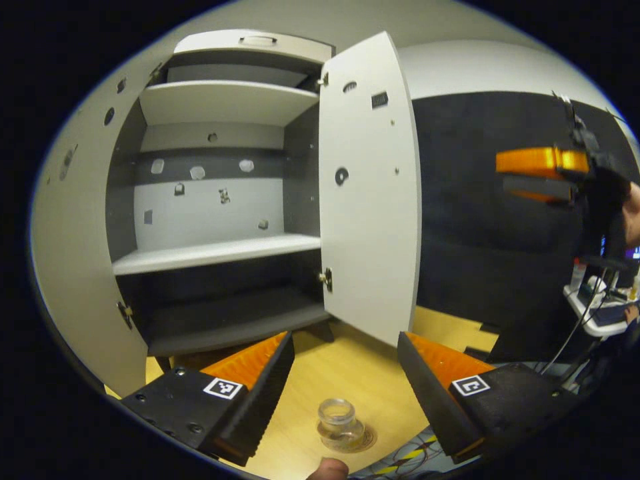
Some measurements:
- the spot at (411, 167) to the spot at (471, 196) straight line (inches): 38.1
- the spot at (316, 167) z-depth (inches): 19.9
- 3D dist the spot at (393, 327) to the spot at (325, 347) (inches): 10.7
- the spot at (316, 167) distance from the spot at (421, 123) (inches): 44.2
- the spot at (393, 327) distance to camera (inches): 13.0
